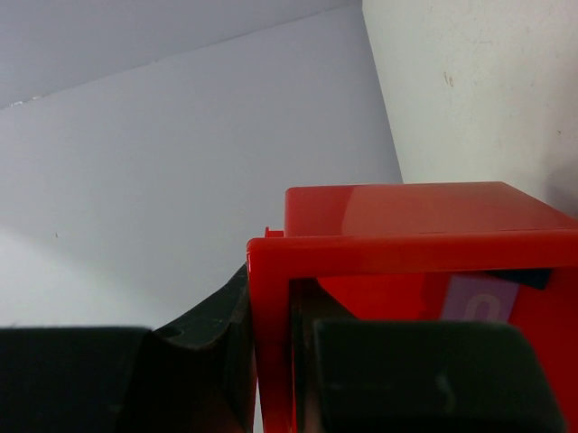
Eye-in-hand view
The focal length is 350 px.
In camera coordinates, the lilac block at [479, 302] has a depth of 15.4 cm.
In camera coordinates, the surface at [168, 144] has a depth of 60.7 cm.
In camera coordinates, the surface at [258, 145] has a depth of 58.1 cm.
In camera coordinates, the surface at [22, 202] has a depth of 67.2 cm.
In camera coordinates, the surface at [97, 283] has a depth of 67.2 cm.
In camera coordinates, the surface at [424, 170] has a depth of 38.5 cm.
